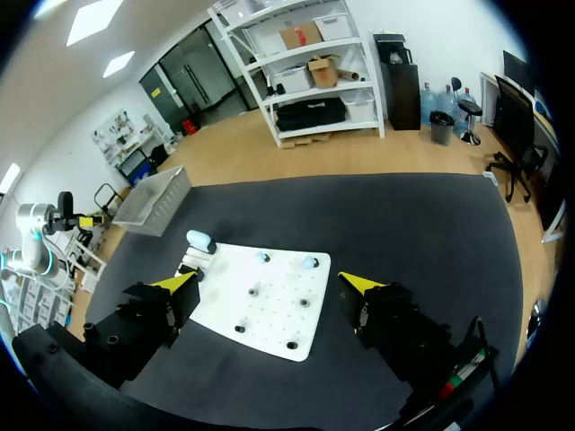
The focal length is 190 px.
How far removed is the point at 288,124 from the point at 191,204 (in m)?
1.69

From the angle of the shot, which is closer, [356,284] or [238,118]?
[356,284]

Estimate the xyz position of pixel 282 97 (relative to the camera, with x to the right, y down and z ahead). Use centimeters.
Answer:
(6.9, -108.1, 160.1)

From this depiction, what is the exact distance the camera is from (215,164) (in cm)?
244.2

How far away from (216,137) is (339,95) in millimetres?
2341

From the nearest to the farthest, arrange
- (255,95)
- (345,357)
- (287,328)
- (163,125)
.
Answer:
(345,357), (287,328), (255,95), (163,125)

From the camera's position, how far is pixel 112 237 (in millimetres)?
2423

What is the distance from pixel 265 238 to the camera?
34.1 centimetres

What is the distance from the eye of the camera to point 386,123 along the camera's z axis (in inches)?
66.24

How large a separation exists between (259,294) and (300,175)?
144.6 centimetres

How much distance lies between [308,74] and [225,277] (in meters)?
1.80

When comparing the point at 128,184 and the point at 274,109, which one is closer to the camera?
the point at 274,109

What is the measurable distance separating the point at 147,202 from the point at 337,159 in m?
1.48

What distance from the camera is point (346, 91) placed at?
1.58 meters

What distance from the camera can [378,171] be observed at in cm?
131.4

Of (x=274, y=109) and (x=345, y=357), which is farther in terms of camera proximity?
(x=274, y=109)

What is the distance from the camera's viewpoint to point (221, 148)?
2745 mm

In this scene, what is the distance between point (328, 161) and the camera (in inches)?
63.73

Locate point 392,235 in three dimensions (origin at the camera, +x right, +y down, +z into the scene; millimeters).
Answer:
(177, 39, 249)

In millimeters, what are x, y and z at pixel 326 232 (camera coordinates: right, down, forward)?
(83, 36, 302)

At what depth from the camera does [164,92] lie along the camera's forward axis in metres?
3.46

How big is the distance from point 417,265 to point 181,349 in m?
0.40

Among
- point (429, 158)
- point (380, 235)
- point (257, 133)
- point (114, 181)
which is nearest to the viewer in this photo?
point (380, 235)
